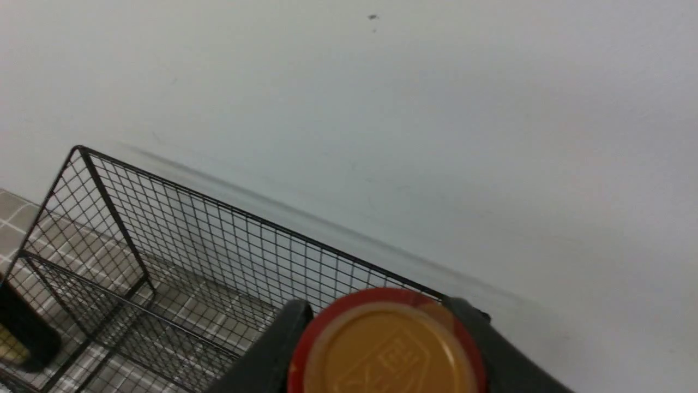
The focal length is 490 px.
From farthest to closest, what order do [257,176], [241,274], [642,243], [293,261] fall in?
1. [241,274]
2. [293,261]
3. [257,176]
4. [642,243]

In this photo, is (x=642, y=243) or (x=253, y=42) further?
(x=253, y=42)

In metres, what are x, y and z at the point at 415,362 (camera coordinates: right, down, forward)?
(0.009, 0.025, 0.080)

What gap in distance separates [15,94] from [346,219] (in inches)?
15.51

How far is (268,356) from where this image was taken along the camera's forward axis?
3.46 inches

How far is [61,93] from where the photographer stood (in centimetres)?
48.4

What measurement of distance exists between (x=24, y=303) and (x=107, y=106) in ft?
0.70

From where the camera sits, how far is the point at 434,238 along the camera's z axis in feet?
1.29

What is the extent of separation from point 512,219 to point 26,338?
482mm

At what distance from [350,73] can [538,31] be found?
11.7 cm

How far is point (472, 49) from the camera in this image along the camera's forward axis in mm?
271

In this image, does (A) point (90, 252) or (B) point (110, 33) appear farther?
(A) point (90, 252)

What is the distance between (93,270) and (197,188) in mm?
264

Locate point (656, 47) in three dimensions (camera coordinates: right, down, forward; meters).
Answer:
(0.139, -0.074, 0.233)

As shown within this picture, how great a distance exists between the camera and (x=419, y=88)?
0.992ft

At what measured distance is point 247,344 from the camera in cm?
57.5

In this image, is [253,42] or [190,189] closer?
[253,42]

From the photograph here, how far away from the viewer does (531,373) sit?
81 millimetres

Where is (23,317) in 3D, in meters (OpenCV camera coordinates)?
(-0.330, 0.111, 0.488)

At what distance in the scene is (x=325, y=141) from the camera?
370 millimetres

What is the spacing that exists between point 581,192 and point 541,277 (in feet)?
0.29

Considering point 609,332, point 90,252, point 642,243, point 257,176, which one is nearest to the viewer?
point 642,243

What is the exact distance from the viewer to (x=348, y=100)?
1.091 ft
